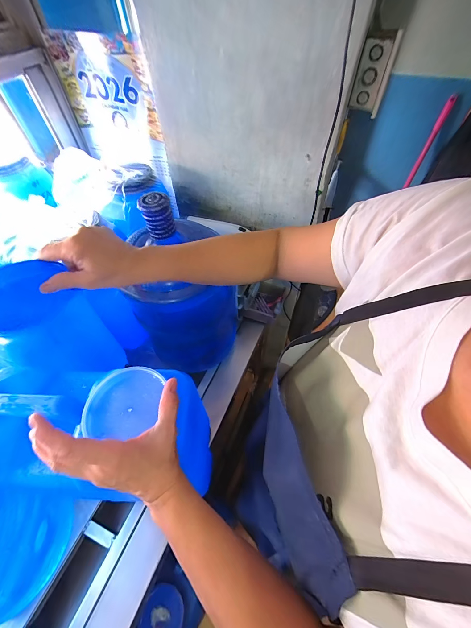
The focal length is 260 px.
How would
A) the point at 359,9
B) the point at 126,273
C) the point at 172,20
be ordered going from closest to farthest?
the point at 126,273
the point at 359,9
the point at 172,20

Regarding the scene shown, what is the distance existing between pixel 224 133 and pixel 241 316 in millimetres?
542

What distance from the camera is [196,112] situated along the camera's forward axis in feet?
2.001

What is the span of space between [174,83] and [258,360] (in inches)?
51.01

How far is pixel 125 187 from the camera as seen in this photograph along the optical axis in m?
0.638

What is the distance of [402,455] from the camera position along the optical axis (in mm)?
176

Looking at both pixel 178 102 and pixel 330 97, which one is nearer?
pixel 330 97

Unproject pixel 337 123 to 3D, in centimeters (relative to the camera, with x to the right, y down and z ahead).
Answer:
(20.7, -38.6, 53.4)

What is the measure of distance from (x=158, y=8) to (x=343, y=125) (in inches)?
16.41

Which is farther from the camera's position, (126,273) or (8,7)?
(8,7)

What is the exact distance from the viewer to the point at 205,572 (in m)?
0.243

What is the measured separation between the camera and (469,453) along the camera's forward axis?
0.149 m

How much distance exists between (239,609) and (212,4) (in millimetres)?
827

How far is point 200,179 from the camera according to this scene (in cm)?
74.9

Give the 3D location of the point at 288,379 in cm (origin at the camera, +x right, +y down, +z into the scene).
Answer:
(6.3, 7.8, 31.5)

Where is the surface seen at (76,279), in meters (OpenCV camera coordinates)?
(-0.189, -0.041, 0.313)

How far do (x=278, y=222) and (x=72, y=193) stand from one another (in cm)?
57.5

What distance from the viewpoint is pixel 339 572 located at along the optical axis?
189 mm

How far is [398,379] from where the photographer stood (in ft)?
0.651

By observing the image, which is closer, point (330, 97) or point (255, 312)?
point (330, 97)

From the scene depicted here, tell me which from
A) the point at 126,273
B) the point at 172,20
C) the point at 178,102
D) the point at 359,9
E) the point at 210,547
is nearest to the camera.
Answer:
the point at 210,547

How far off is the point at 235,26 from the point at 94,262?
0.502 metres

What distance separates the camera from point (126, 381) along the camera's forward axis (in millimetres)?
354
